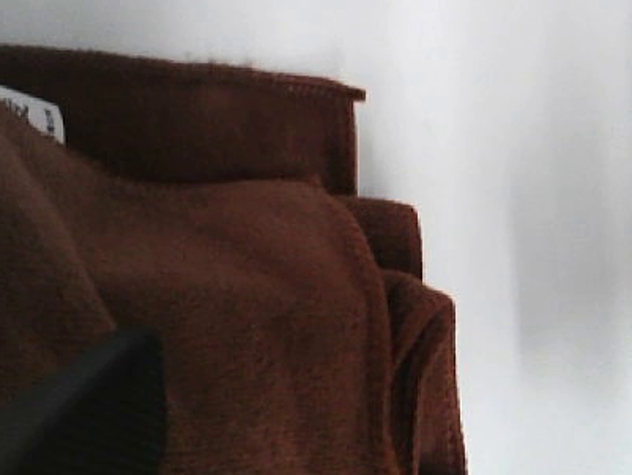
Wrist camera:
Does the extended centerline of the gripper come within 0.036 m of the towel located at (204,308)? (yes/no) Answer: no
